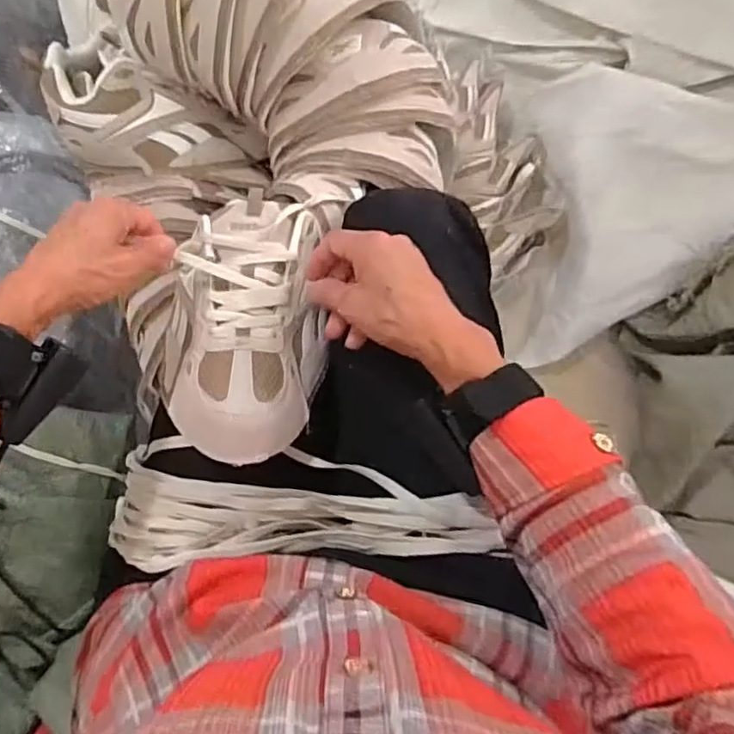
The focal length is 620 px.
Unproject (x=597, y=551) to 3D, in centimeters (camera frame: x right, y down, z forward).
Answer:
(10.4, 8.6, 32.7)

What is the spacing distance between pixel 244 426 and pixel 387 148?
0.271m

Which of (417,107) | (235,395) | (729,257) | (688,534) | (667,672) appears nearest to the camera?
(667,672)

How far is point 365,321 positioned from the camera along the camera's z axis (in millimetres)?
400

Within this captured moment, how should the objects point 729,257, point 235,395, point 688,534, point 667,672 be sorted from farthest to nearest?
point 688,534
point 729,257
point 235,395
point 667,672

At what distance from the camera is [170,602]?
1.240 ft

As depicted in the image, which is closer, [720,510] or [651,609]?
[651,609]

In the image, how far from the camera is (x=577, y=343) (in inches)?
31.79

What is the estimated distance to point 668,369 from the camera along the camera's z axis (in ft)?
2.509

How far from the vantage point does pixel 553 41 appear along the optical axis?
83.2cm

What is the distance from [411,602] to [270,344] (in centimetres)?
19.4

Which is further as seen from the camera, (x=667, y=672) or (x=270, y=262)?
(x=270, y=262)

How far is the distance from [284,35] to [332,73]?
0.165 ft

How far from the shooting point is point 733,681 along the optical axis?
11.68 inches

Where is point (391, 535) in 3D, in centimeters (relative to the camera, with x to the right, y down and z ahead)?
(1.1, 11.4, 44.2)

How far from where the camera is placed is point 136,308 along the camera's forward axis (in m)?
0.588

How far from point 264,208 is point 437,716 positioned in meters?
0.359

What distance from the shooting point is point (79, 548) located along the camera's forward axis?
64.2 centimetres

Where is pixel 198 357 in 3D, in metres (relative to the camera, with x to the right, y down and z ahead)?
(-0.128, -0.008, 0.440)

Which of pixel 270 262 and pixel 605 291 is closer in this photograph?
pixel 270 262

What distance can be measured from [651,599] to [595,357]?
20.79 inches

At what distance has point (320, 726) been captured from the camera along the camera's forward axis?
0.776 ft

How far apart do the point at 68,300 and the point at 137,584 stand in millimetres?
214
